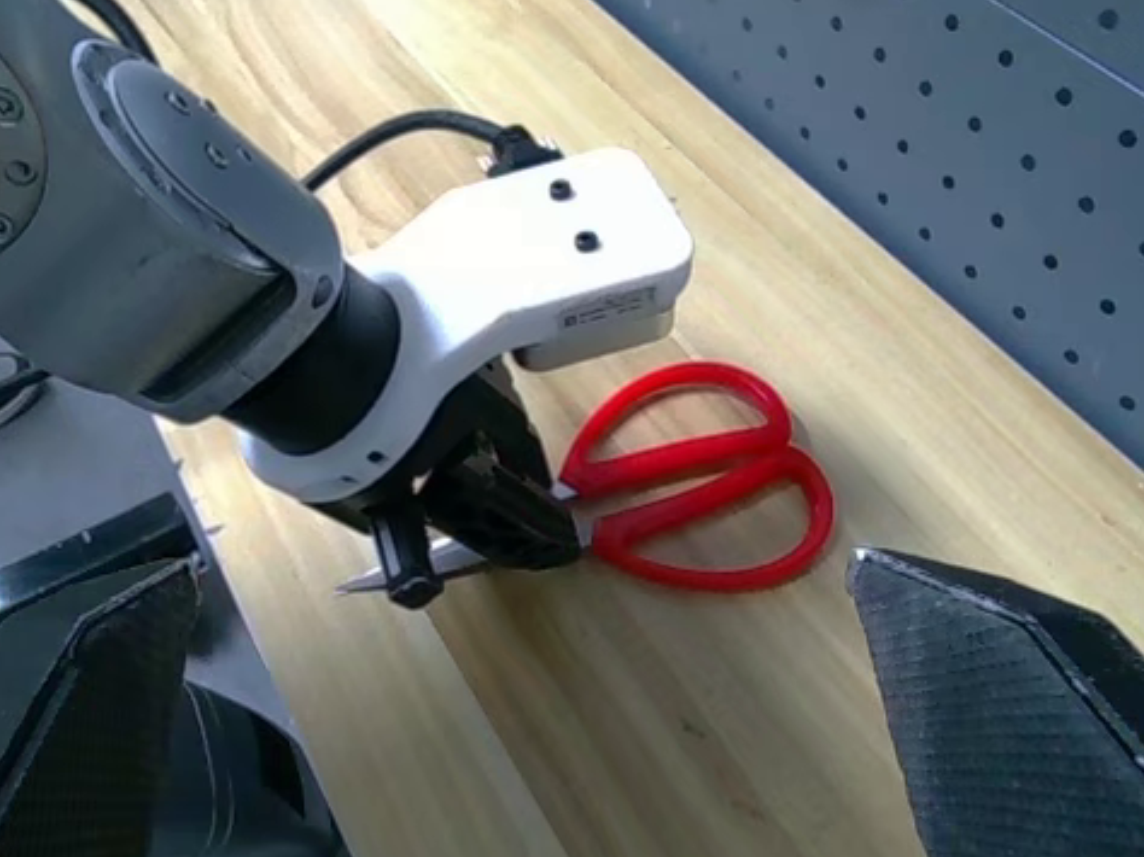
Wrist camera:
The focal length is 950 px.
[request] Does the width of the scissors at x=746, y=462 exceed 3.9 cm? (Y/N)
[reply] Y
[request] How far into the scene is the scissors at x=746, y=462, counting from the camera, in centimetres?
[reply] roughly 34 cm
